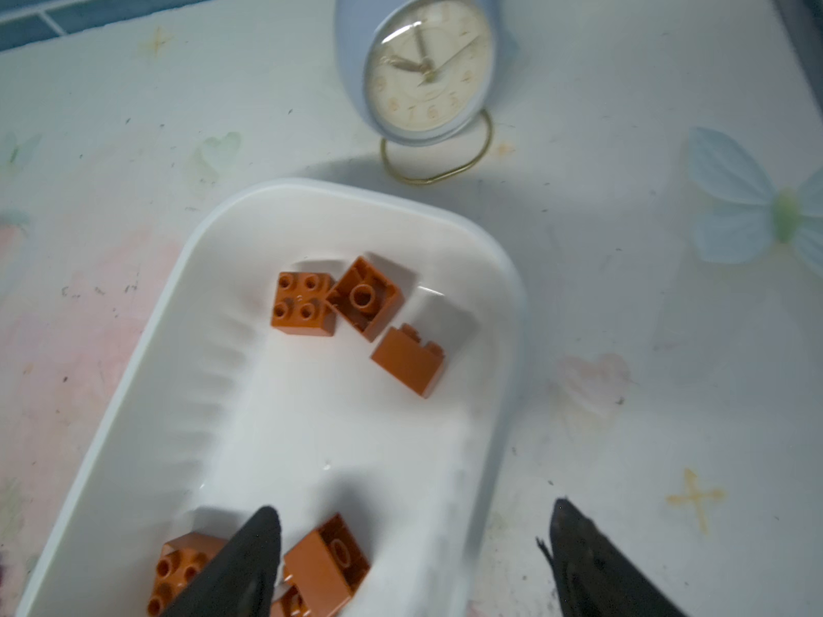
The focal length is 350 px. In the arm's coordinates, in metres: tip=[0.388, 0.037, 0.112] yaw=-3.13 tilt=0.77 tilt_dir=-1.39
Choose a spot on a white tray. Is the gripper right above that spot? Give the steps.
White tray: pixel (334, 427)
Going straight down, the gripper lands at: (434, 476)
Error right in the image ≈ -0.056 m
Error up in the image ≈ 0.025 m
Image right, in the arm's axes = (cos(yaw), sin(yaw)) = (cos(-3.13), sin(-3.13)) = (-1.000, -0.012)
Image up, in the arm's axes = (-sin(yaw), cos(yaw)) = (0.012, -1.000)
Move = error right × image right + error up × image up = -0.056 × (-1.000, -0.012) + 0.025 × (0.012, -1.000) = (0.056, -0.024) m
Target = tip + move = (0.388, 0.037) + (0.056, -0.024) = (0.444, 0.013) m
Distance to move = √(0.056² + (-0.024)²) = 0.061 m
Lined up (within 0.02 m)? 0.061 ≥ 0.02, so no
